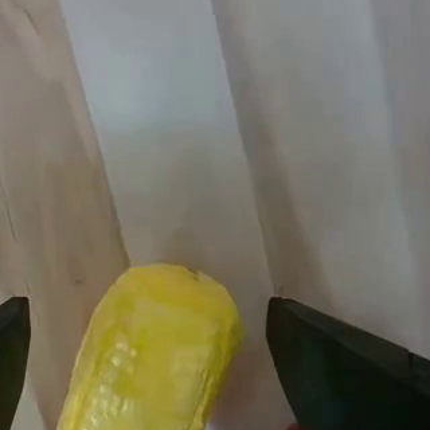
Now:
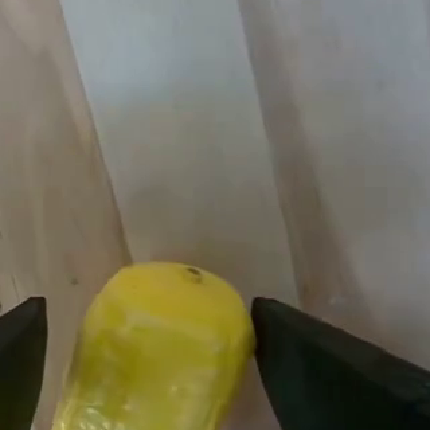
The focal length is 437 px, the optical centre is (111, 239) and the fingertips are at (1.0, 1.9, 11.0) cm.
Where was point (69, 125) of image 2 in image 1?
[77, 146]
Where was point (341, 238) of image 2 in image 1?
[312, 244]
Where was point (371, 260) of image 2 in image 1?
[338, 261]
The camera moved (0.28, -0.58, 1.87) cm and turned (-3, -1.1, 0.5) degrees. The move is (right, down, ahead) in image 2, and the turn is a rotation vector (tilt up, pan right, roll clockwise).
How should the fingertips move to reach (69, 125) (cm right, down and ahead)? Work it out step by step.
Match in image 1: (77, 146)
Lens distortion: small
Without the rotation = (77, 146) rotated by (3, 1.1, -0.5) degrees = (84, 122)
Parallax in x = 84 - 69 = 15 px
Pixels from centre = 84 - 111 = -27 px
Depth = (focal length * move right - pixels from centre * move ahead) / parallax = (437 * 0.28 - (-27) * 1.87) / 15 = (122.36 - (-50.49)) / 15 = 172.85 / 15 = 11.5 cm
Right of the camera = (x - centre x) * depth / focal length = (69 - 111) * 11.5 / 437 = -1.1 cm
Down from the camera = (y - centre y) * depth / focal length = (125 - 239) * 11.5 / 437 = -3.0 cm
From the fingertips = (right, down, depth) - fingertips = (-1.1, -3.0, 11.5) - (1.0, 1.9, 11.0) = (-2.1, -4.9, 0.5) cm
If I closed now, would that point be between the fingertips? no
